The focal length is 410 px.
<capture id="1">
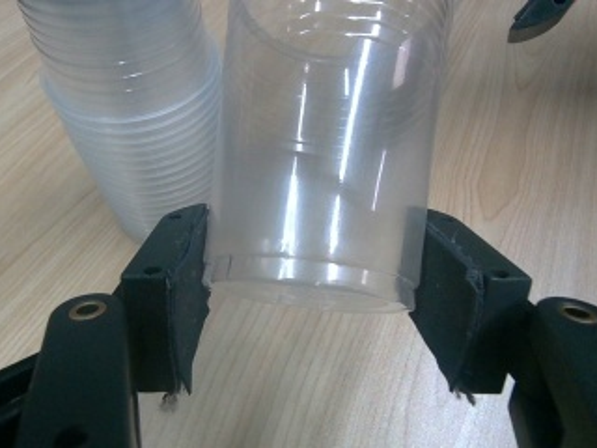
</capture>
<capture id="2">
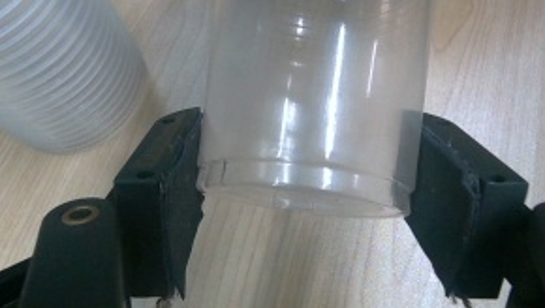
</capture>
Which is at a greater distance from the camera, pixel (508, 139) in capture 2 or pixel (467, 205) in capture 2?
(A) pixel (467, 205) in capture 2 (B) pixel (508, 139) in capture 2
B

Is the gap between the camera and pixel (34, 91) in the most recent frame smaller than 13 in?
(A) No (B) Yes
B

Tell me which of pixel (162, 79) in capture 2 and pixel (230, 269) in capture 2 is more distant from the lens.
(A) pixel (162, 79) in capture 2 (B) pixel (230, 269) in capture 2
A

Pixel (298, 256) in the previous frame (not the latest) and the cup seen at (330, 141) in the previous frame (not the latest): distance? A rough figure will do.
1 in

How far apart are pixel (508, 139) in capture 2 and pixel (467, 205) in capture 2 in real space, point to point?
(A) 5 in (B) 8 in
A

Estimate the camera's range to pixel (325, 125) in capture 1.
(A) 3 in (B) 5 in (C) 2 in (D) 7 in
A

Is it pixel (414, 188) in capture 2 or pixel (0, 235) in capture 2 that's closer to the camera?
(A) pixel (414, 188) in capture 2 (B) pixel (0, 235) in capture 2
A

